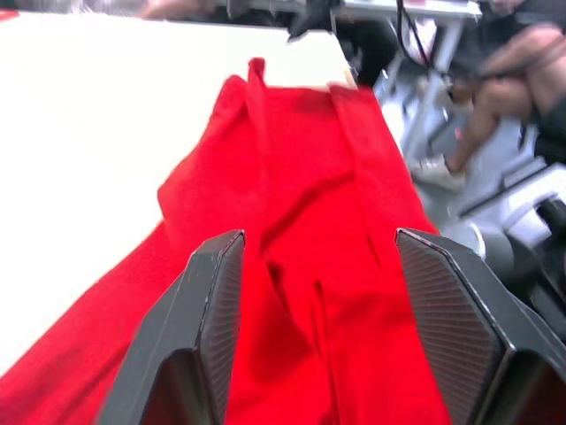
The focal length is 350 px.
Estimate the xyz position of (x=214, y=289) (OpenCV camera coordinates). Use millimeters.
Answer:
(-14, 15, 68)

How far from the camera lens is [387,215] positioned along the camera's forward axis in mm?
242

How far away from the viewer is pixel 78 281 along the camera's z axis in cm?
19.6

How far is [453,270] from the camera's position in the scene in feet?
0.236

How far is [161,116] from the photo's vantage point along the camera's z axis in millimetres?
357

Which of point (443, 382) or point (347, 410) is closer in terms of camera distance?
point (443, 382)

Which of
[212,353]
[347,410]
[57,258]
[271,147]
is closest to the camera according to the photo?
[212,353]

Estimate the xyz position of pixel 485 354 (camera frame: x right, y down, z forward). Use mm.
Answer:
(36, 26, 61)

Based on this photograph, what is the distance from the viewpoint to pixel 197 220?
227 mm

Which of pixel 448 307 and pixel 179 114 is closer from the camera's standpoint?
pixel 448 307

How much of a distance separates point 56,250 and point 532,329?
0.241 metres

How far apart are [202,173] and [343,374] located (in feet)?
0.568

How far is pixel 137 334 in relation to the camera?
6.3 centimetres

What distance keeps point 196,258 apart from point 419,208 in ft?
0.693

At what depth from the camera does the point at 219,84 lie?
1.391 ft

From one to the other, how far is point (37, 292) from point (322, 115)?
286 mm

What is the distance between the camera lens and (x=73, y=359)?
0.160 metres

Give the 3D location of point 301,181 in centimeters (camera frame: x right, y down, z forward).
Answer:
(1.4, -2.3, 26.6)

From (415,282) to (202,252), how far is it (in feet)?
0.181

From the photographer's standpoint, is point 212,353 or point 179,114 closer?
point 212,353

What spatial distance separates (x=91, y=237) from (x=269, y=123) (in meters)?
0.189

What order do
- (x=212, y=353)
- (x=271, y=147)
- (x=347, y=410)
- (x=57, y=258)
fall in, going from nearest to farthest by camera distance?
(x=212, y=353) → (x=347, y=410) → (x=57, y=258) → (x=271, y=147)

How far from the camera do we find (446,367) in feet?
0.241
